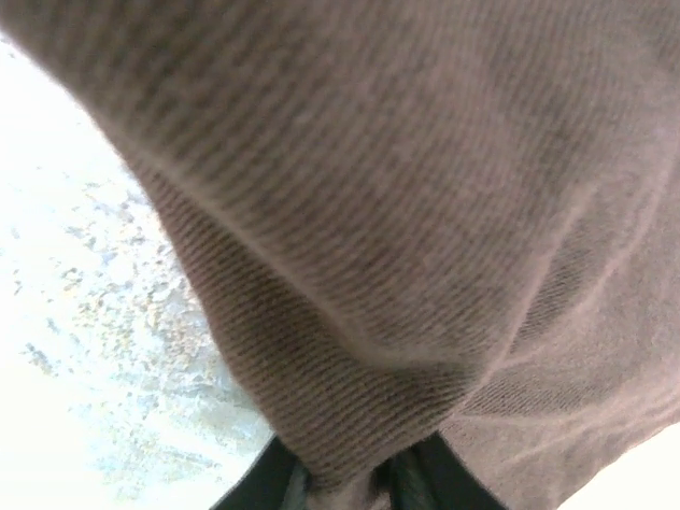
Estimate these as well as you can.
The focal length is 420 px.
Please report the distance between the lens and the surface at <472, 336>. Use cm. Round it. Don't use digits.
Answer: seven centimetres
Which of the surface at <195, 362> and the surface at <34, 149> is at the front, depth-wise?
Answer: the surface at <34, 149>
What's the z-distance of the surface at <301, 370> from the camera (cm)? Round it. Don't use digits.
Answer: seven centimetres
Depth estimate for the surface at <282, 356>, please. Use cm. Round it. Don't use digits.
Answer: seven centimetres
Looking at this photo, what's the depth of the surface at <345, 458> (cm)? Round it. Don't use digits.
Answer: seven centimetres
How far would I have to move to get from the surface at <301, 370> to the surface at <472, 336> in a straight line (cm)? Round it. Don't use digits.
Answer: three centimetres
How far are the surface at <88, 216> and the surface at <282, 356> from each other (cm)? Round it. Don't use digits.
Answer: four centimetres
So how far away from us is the surface at <88, 216> in this picture (cm)? Round it. Don't use digits.
Answer: six centimetres
